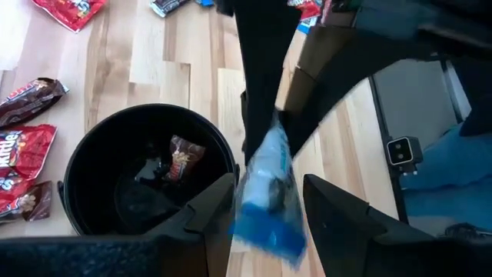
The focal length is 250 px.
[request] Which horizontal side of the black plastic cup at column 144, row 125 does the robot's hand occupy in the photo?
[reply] right
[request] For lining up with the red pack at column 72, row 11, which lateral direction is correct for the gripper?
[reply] left
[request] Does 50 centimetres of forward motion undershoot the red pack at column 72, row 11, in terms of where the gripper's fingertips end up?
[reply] no
